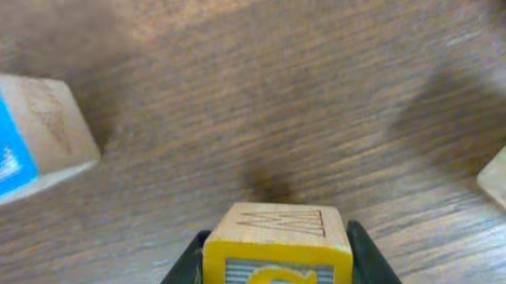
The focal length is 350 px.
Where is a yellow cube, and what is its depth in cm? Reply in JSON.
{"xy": [277, 246], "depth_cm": 7.6}
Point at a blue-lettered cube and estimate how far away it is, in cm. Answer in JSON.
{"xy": [10, 142], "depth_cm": 9.4}
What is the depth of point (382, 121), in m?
0.12
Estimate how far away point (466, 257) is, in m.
0.12
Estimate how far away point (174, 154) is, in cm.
12.3
